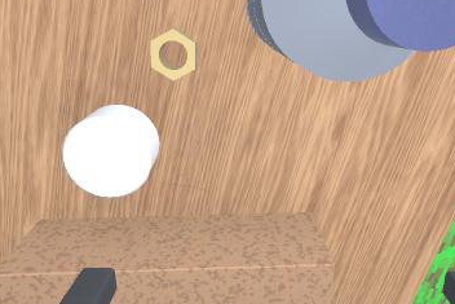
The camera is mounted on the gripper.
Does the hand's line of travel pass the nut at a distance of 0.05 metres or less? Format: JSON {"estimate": false}
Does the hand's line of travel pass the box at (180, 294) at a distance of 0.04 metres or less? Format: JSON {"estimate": false}
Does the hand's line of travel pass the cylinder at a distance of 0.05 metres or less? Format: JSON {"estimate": false}
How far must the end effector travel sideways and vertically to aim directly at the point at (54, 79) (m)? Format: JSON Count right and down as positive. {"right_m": -0.129, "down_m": -0.041}
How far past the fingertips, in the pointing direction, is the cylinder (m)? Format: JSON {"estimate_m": 0.107}
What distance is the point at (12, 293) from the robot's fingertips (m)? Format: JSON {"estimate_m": 0.177}
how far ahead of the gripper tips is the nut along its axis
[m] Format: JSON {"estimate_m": 0.129}
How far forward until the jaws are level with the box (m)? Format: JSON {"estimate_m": 0.083}
